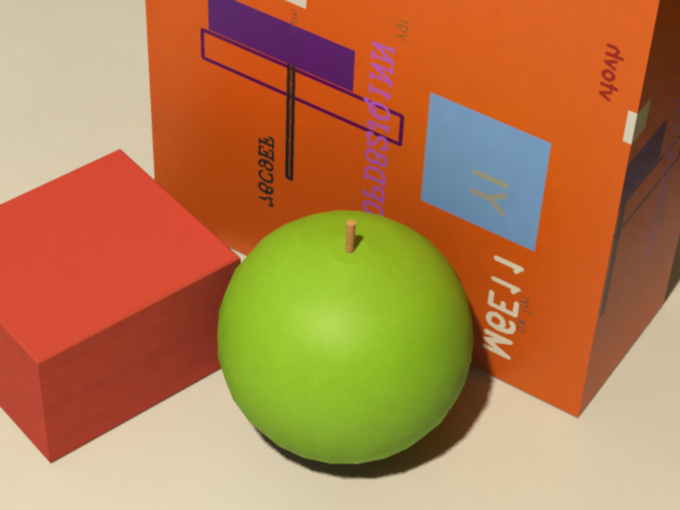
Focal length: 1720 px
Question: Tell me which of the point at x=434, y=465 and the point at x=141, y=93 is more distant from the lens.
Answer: The point at x=141, y=93 sits farther back.

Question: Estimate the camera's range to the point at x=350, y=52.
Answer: The depth is 48.5 centimetres.

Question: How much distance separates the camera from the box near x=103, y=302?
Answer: Estimated at 48.8 centimetres.

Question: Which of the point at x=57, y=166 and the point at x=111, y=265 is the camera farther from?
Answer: The point at x=57, y=166 is further away.

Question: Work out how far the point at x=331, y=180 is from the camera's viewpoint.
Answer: Maybe 52.1 centimetres.

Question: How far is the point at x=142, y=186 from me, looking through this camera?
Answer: 52.4 centimetres from the camera.

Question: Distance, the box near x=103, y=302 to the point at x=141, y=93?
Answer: I'd say 15.8 centimetres.

